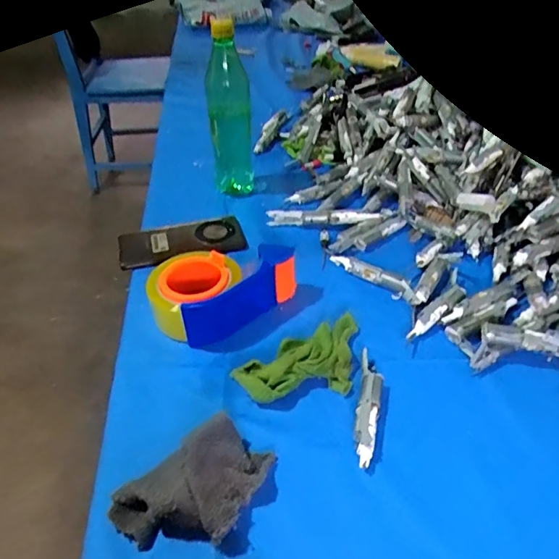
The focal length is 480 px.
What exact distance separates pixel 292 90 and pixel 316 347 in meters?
0.763

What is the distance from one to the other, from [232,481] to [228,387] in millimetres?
109

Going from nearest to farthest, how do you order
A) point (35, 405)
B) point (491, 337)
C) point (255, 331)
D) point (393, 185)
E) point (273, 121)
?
point (491, 337)
point (255, 331)
point (393, 185)
point (273, 121)
point (35, 405)

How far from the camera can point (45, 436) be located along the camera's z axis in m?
1.171

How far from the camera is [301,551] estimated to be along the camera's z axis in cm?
36.3

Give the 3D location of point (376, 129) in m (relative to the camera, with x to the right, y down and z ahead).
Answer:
(0.157, -0.241, 0.776)

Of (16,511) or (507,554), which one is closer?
(507,554)

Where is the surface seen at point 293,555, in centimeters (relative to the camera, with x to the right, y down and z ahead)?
(1.1, 20.7, 36.0)

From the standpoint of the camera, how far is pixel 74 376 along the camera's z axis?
129.2 cm

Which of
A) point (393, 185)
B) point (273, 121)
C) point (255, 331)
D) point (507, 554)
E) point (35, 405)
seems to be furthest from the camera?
point (35, 405)

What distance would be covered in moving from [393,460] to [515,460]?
106 mm

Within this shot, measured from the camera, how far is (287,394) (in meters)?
0.458

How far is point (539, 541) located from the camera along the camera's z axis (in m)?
0.375

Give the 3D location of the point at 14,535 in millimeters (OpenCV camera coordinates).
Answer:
(-567, 547, 1030)

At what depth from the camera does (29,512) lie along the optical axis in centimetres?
105.6

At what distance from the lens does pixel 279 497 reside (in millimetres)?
390

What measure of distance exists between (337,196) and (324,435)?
0.386 meters

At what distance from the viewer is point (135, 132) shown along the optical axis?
205.7 cm

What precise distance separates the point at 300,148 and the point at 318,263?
30.1 centimetres

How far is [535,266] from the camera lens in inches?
23.14

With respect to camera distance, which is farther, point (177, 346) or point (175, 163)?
point (175, 163)

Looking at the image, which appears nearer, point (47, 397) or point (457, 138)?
point (457, 138)

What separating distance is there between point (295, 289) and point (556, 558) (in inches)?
13.63
